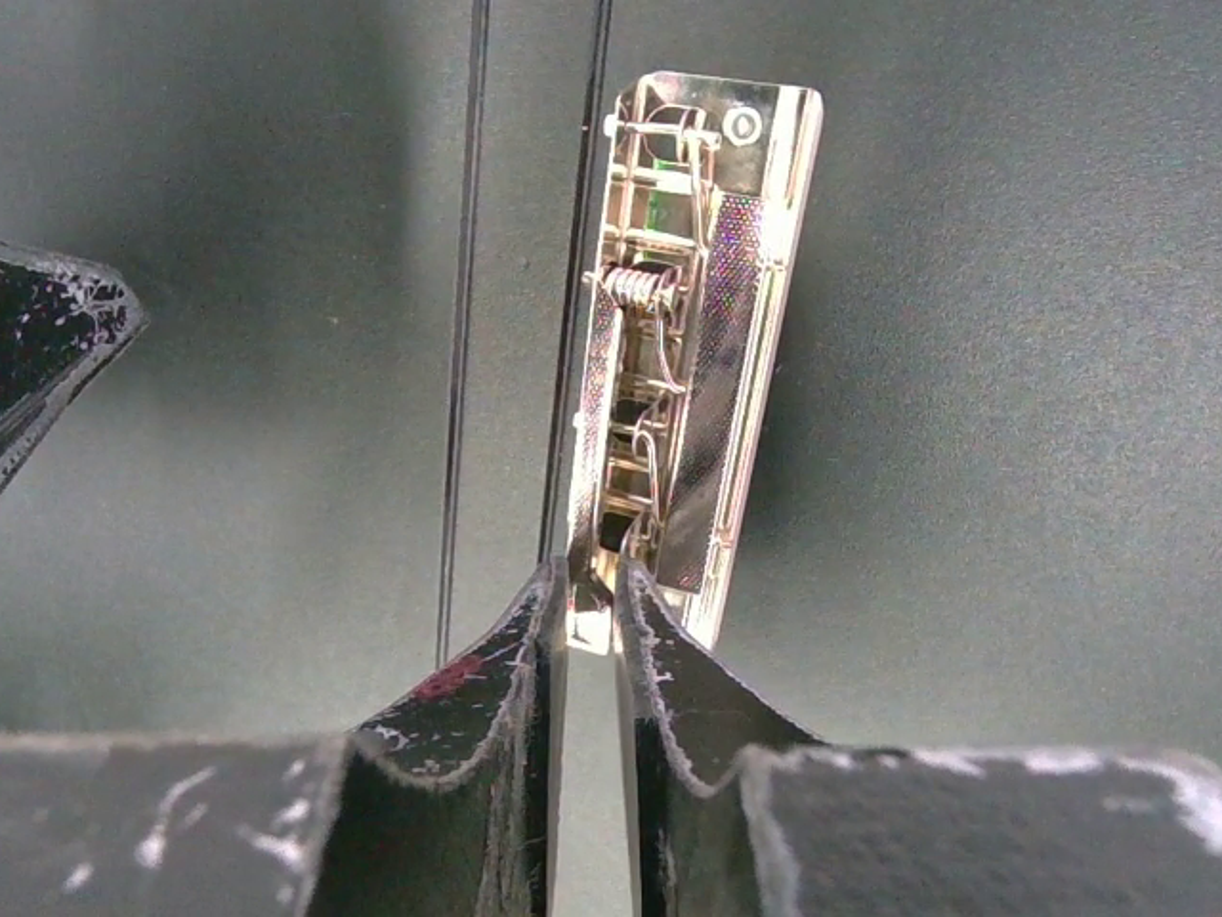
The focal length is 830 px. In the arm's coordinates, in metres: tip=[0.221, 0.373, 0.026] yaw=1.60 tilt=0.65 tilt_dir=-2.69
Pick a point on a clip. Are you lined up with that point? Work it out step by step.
Clip: pixel (590, 583)
Where the gripper would land if lowered straight down: (608, 556)
Offset right in the image ≈ 0.000 m
Offset up in the image ≈ -0.002 m
Image right, in the arm's axes = (cos(yaw), sin(yaw)) = (cos(1.60), sin(1.60)) = (-0.029, 1.000)
Image up, in the arm's axes = (-sin(yaw), cos(yaw)) = (-1.000, -0.029)
Move = offset right × image right + offset up × image up = 0.000 × (-0.029, 1.000) + (-0.002) × (-1.000, -0.029) = (0.002, 0.000) m
Goal = tip + move = (0.221, 0.373) + (0.002, 0.000) = (0.223, 0.373) m
Length of the move = √(0.002² + 0.000²) = 0.002 m
Lined up (within 0.02 m)? 0.002 < 0.02, so yes
